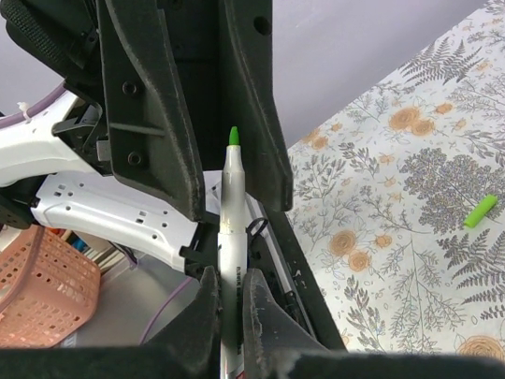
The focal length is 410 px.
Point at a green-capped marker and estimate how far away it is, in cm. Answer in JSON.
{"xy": [487, 203], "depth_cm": 44.2}
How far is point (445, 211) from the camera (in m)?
0.48
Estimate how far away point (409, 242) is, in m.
0.48
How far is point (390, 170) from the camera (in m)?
0.56
